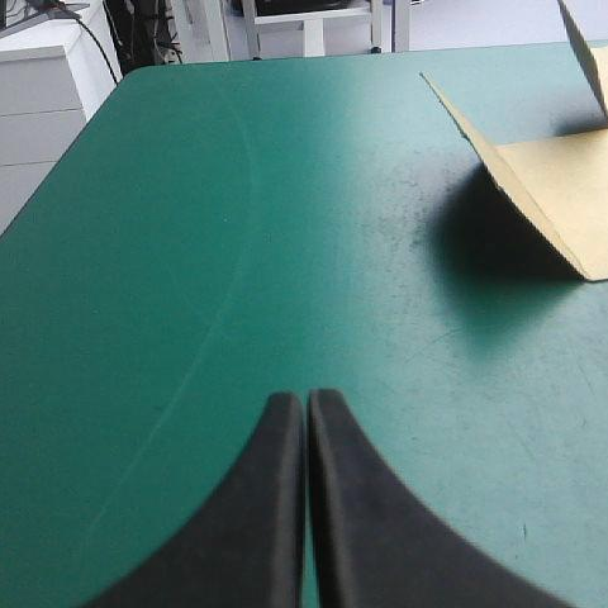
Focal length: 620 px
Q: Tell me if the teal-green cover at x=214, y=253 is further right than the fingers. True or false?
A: False.
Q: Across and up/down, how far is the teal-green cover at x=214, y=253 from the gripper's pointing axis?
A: 5.8 cm to the left, 7.5 cm down.
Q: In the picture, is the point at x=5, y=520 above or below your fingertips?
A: Below.
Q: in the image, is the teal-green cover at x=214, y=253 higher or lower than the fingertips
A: Higher.
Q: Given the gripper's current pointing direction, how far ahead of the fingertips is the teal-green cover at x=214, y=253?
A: ~32.5 cm.
